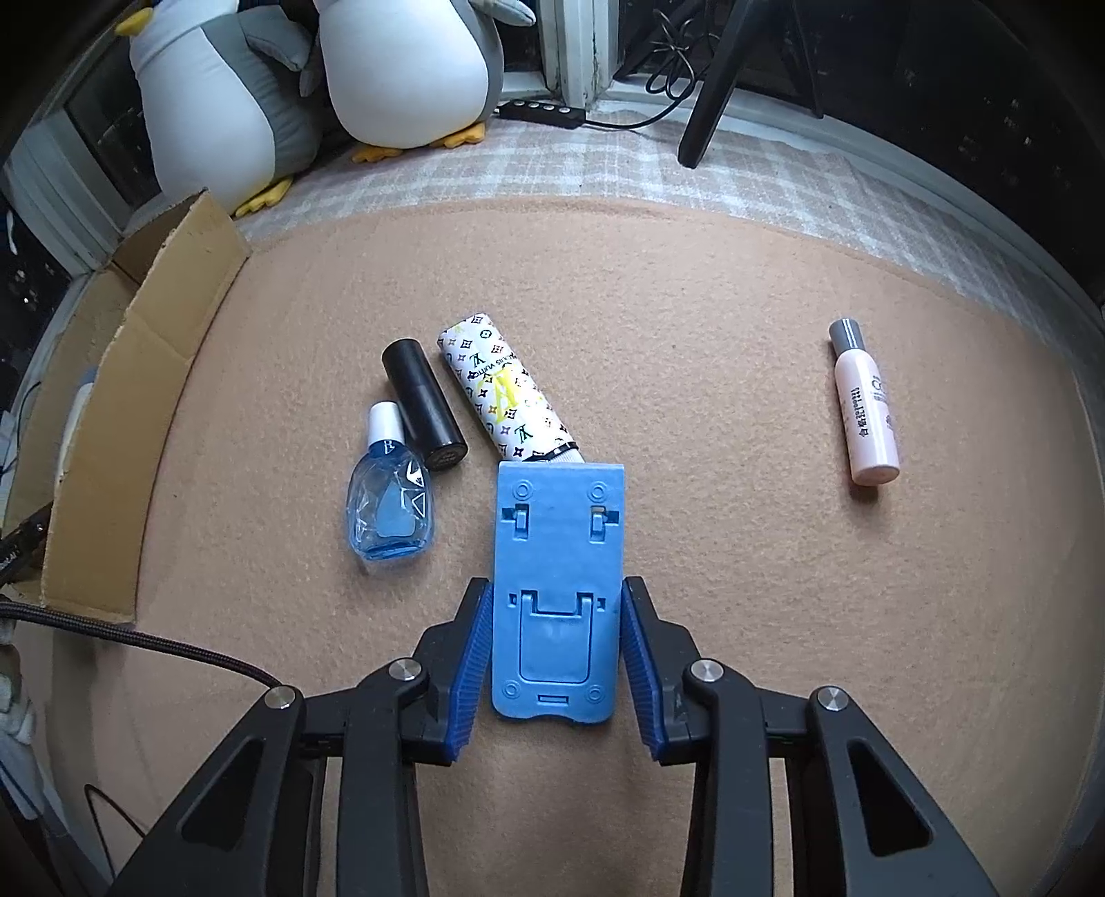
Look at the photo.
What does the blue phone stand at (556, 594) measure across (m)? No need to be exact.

around 0.04 metres

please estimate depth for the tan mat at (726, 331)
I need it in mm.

around 162 millimetres

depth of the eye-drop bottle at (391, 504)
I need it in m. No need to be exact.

around 0.13 metres

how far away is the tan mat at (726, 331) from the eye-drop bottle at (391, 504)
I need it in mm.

around 147 millimetres

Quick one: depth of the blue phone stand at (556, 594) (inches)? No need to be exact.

around 5 inches

